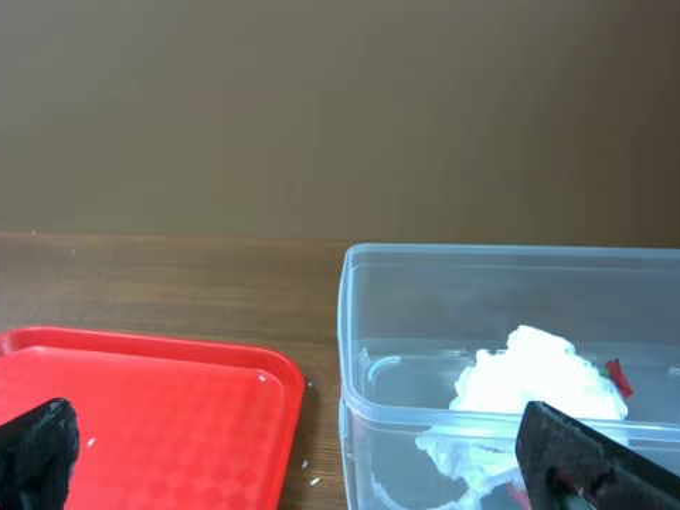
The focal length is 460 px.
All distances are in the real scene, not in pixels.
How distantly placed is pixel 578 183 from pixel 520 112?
0.384 feet

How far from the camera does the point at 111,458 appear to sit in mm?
298

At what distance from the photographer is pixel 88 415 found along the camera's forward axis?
13.00 inches

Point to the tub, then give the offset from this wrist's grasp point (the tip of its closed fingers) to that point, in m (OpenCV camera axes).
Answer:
(529, 284), offset (0.159, -0.011, 0.288)

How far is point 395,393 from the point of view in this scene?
365 millimetres

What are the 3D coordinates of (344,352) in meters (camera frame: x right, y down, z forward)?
(0.002, 0.052, 0.247)

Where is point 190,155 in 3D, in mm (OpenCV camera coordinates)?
(-197, -131, 588)

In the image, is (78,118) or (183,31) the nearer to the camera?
(183,31)

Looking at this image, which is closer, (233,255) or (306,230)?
(233,255)

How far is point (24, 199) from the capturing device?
24.56 inches

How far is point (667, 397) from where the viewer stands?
0.37 metres

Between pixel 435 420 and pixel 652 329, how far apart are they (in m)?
0.29

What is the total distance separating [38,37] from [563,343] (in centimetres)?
65.2

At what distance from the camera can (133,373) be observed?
1.224 feet

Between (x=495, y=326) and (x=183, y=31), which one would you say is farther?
(x=183, y=31)

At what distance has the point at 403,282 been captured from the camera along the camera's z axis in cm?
38.0

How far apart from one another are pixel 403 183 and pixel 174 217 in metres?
0.32

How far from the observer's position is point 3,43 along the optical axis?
0.53 m
